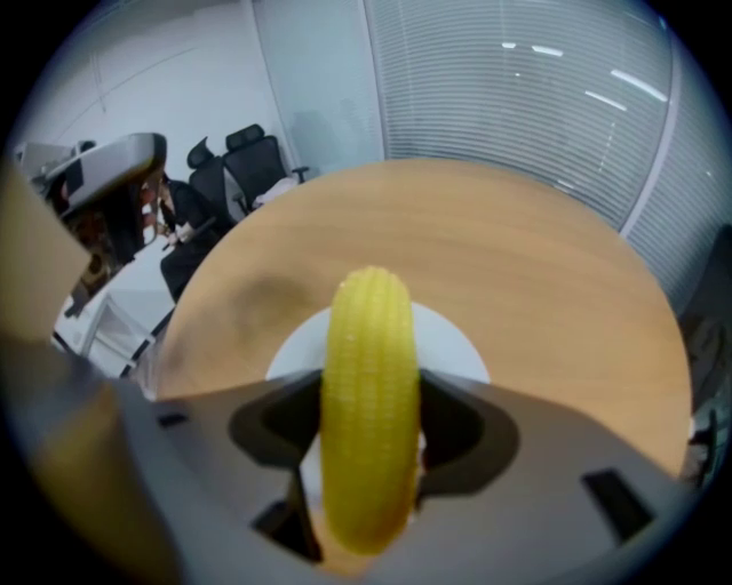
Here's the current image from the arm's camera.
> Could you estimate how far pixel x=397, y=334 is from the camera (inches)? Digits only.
3.3
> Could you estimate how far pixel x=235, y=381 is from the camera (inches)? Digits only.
4.5
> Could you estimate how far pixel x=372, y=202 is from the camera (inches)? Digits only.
11.9
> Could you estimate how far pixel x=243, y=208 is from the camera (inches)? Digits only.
45.3
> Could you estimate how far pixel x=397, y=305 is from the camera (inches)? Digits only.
3.7
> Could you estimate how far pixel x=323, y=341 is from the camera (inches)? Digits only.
4.8
